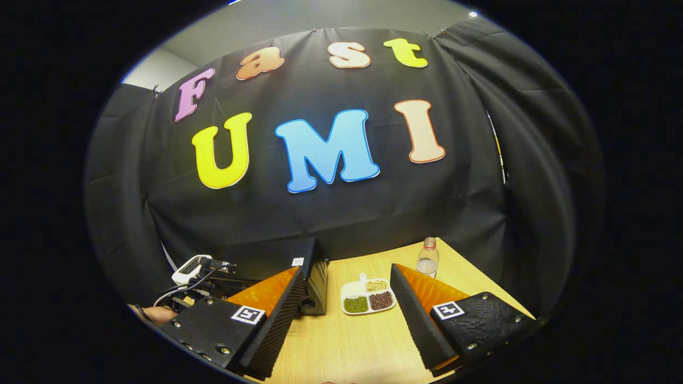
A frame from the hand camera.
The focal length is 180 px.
Between the spot at pixel <369, 130> and the plastic bottle at <427, 260>, which is nearer the lens?
Answer:
the plastic bottle at <427, 260>
Find the depth of the spot at pixel <308, 265>. Answer in inches.
Answer:
about 15.4 inches
i need the depth for the spot at pixel <399, 157>
Answer in inches.
Answer:
about 23.2 inches
